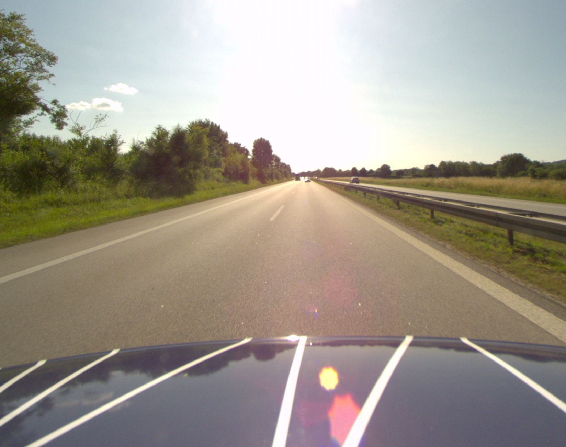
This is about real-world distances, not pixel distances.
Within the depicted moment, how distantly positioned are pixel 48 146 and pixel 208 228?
12.3 metres

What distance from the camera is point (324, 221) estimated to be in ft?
37.4

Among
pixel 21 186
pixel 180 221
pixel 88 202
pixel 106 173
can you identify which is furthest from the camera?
pixel 106 173

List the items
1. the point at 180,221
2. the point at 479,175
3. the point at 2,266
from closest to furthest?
the point at 2,266 → the point at 180,221 → the point at 479,175

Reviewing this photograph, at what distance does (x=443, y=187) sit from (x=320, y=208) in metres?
27.4

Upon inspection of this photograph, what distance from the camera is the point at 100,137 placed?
69.3 ft

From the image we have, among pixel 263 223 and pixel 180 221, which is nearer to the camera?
pixel 263 223

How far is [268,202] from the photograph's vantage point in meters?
21.3

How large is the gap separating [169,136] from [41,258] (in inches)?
865

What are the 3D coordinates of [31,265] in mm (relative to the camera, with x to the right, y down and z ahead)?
(-5143, 808, 7014)

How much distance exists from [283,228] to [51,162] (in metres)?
13.2

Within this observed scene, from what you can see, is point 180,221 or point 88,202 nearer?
point 180,221

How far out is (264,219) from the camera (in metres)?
12.5

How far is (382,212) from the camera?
12.9m

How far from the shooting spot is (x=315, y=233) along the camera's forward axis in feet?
29.9

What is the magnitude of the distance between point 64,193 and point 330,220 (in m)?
13.4

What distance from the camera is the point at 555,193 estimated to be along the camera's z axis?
24.3m

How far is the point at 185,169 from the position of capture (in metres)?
34.5

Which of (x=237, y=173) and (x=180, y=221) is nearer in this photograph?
(x=180, y=221)

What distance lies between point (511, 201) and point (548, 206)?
370 cm

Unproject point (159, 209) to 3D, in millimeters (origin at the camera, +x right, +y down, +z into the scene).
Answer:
(-6643, -849, 17622)

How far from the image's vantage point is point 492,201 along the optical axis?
19.5 m

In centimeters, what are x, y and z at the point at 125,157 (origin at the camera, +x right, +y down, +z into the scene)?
(-1171, -507, 2386)
